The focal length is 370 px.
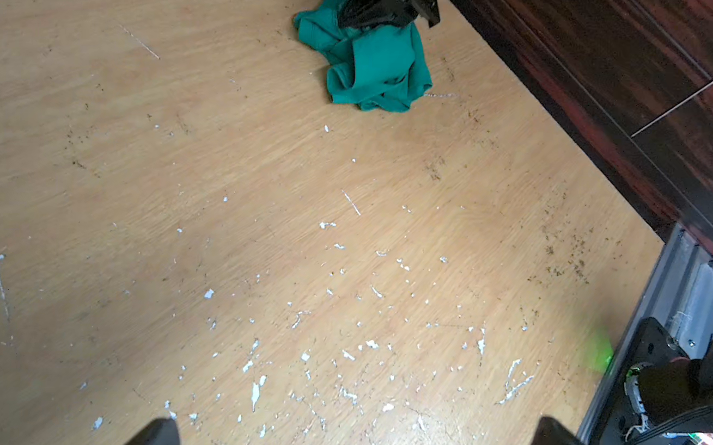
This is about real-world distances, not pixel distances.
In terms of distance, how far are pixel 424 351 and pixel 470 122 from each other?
312 mm

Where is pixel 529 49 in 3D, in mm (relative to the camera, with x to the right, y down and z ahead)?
(286, -267, 623)

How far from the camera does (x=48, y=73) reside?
313 millimetres

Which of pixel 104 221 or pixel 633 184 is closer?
pixel 104 221

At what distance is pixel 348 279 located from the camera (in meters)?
0.344

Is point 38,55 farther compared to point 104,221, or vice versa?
point 38,55

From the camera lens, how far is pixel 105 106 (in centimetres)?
32.0

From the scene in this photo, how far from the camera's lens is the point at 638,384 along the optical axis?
1.297 feet

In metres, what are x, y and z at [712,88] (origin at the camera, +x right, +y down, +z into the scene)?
(0.469, -0.166, 0.506)

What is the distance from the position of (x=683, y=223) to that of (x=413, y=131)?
0.472 metres

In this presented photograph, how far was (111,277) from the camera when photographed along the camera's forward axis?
26.8cm

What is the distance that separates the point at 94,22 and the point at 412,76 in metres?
0.351

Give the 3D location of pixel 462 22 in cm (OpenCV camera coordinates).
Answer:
(17.4, -31.0, 61.8)

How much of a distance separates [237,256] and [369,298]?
126mm

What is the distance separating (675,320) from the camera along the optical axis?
0.496 m

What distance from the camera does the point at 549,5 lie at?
58.1 centimetres

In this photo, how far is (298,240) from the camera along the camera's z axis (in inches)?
13.37

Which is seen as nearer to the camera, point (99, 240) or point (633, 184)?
point (99, 240)

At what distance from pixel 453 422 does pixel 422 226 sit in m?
0.180

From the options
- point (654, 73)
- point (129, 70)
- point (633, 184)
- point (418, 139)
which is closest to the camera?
point (129, 70)

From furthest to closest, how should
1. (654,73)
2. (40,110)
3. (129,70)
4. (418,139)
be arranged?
1. (654,73)
2. (418,139)
3. (129,70)
4. (40,110)

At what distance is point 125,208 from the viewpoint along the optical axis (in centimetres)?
29.2

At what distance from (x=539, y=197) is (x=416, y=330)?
0.277m
